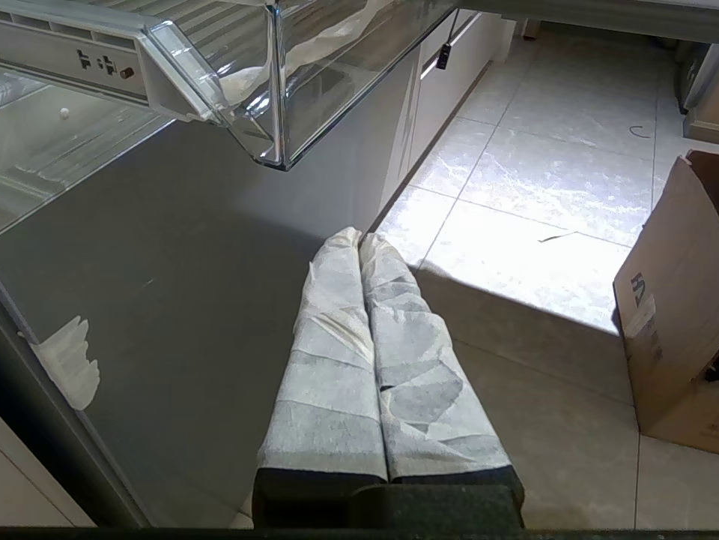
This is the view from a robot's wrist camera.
1. Depth to the spot at pixel (605, 244), please. Use centimetres. Just the number.
158.7
2. How much distance separates the camera from the spot at pixel (71, 455), in centimetres? Just the number.
47.3
3. Tell me if the spot at pixel (207, 280) is beyond 30 cm from the camera. Write 1 for yes and 0 for no.
1
4. What's the distance to the spot at pixel (711, 281) from the camera position, in centimetres? Just the number.
95.4
5. Q: distance between the spot at pixel (207, 280) and the spot at pixel (711, 281), in centimetres? Just the number.
91.9
6. distance from camera to the spot at pixel (93, 290), in centimetres? Just the number.
37.4
7. depth from camera for the spot at pixel (176, 208)
Use centimetres. Just the number.
43.5
8. I need the actual distance from the spot at pixel (71, 455) to the spot at pixel (589, 312), not the on-screen one. Use centimetres. Just the number.
128.0
